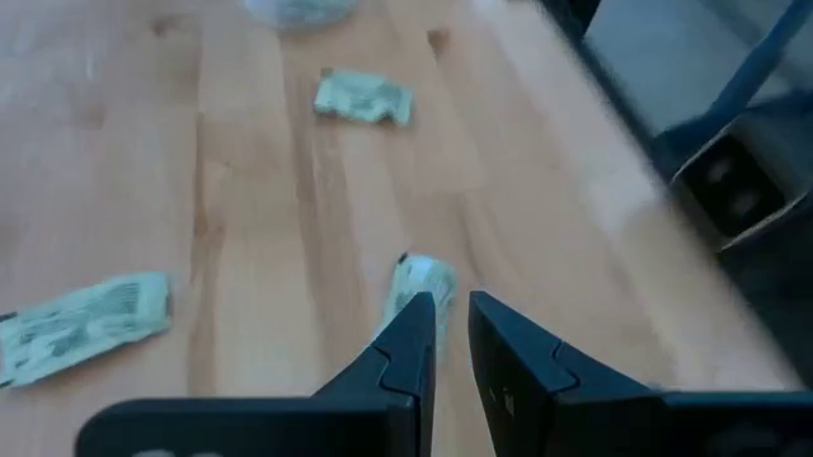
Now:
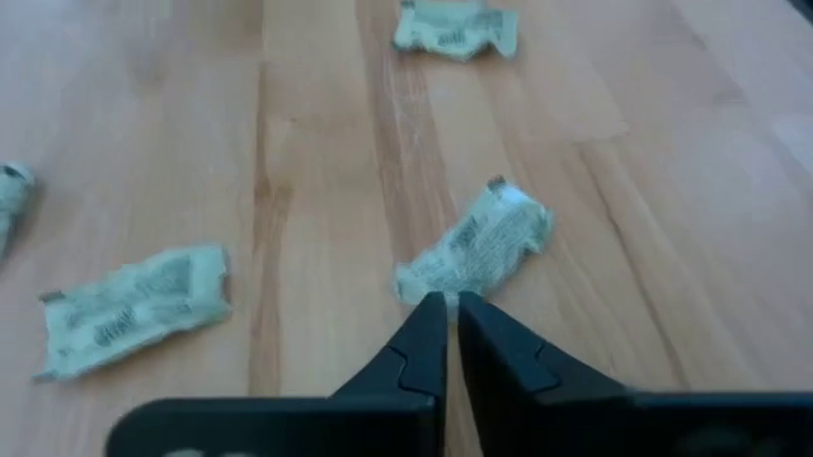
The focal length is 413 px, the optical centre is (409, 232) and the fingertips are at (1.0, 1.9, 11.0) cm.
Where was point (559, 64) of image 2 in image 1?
[441, 132]
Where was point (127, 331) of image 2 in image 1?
[80, 344]
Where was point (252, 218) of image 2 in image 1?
[190, 250]
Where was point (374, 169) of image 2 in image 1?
[294, 209]
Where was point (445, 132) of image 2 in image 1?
[352, 183]
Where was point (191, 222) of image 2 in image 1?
[135, 252]
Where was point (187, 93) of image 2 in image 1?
[127, 134]
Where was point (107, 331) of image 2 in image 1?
[61, 345]
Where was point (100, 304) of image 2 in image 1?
[54, 321]
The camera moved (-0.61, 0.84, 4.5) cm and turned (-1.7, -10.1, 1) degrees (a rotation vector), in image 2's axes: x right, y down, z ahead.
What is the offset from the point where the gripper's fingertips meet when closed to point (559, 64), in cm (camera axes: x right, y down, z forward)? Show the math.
Same point in image 1: (441, 132)
Lens distortion: small
Corrected for the turn = (441, 132) rotated by (1.7, 10.1, -1) degrees = (515, 114)
Shift in y = 114 - 64 = 50 px
Pixels from centre = 114 - 232 = -118 px
Depth = (focal length * move down - pixels from centre * move ahead) / shift = (413 * 0.84 - (-118) * 4.5) / 50 = (346.92 - (-531)) / 50 = 877.92 / 50 = 17.6 cm
Right of the camera = (x - centre x) * depth / focal length = (559 - 409) * 17.6 / 413 = 6.4 cm
Down from the camera = (y - centre y) * depth / focal length = (64 - 232) * 17.6 / 413 = -7.2 cm
Offset = (right, down, depth) - fingertips = (6.4, -7.2, 17.6) - (1.0, 1.9, 11.0) = (5.4, -9.1, 6.6) cm
Would the fingertips close on that exact spot? no
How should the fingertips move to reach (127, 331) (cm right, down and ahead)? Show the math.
Same point in image 1: (80, 344)
Lens distortion: small
Corrected for the turn = (80, 344) rotated by (1.7, 10.1, -1) degrees = (189, 324)
Shift in x = 189 - 127 = 62 px
Pixels from centre = 189 - 409 = -220 px
Depth = (focal length * move right - pixels from centre * move ahead) / shift = (413 * (-0.61) - (-220) * 4.5) / 62 = (-251.93 - (-990)) / 62 = 738.07 / 62 = 11.9 cm
Right of the camera = (x - centre x) * depth / focal length = (127 - 409) * 11.9 / 413 = -8.1 cm
Down from the camera = (y - centre y) * depth / focal length = (331 - 232) * 11.9 / 413 = 2.9 cm
Offset = (right, down, depth) - fingertips = (-8.1, 2.9, 11.9) - (1.0, 1.9, 11.0) = (-9.1, 1.0, 0.9) cm
Would the fingertips close on that exact spot? no
